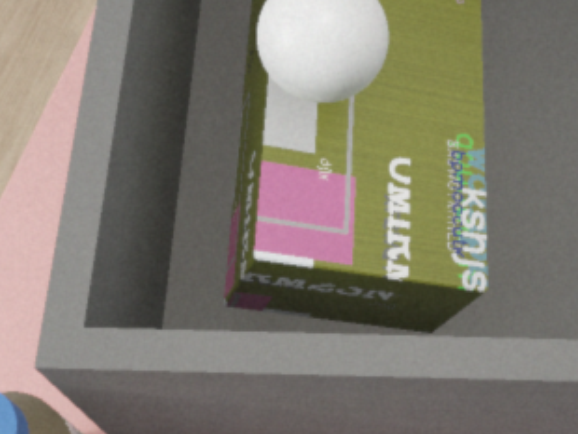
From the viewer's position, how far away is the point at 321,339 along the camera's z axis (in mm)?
334

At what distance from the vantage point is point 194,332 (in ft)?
1.110

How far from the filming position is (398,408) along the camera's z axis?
36.6 centimetres

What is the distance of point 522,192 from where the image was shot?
47.8 centimetres

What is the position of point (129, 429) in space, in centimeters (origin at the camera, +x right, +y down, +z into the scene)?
(-6.3, 8.5, 41.7)

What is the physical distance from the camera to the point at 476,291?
400 mm

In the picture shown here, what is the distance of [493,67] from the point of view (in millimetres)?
508

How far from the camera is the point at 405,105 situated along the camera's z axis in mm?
424

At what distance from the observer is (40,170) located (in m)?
0.505

